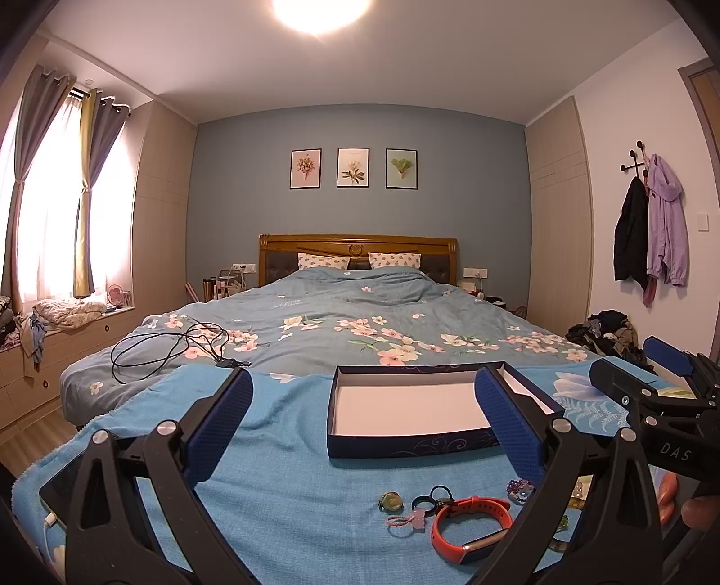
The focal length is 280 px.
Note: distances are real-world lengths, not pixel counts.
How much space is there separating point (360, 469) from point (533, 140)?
10.177 ft

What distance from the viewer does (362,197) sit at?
2.423 m

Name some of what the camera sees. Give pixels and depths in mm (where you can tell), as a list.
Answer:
- small green charm (390, 500): 186 mm
- black cable (176, 351)
- orange wristband (470, 524)
- open dark-blue box (407, 407): 361 mm
- phone (67, 484)
- black ring (424, 500)

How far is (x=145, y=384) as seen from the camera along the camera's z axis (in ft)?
1.617

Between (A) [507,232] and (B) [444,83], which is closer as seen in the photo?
(B) [444,83]

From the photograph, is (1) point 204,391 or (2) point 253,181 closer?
(1) point 204,391

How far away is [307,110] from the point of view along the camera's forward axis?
2.308 m

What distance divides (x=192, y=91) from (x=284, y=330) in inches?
94.62

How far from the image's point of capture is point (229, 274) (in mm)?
2515

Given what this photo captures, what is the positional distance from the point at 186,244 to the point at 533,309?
3660 millimetres

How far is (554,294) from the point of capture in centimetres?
204.9

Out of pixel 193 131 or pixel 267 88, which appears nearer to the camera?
pixel 267 88

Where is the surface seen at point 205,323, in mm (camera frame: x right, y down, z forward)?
(-655, 137, 1010)

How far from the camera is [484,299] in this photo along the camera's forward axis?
2.479m

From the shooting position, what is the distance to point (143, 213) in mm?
1789

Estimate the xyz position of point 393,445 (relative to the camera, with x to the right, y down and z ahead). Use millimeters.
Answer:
(31, 159, 252)

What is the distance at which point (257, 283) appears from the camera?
251.6 cm

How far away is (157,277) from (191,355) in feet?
6.548
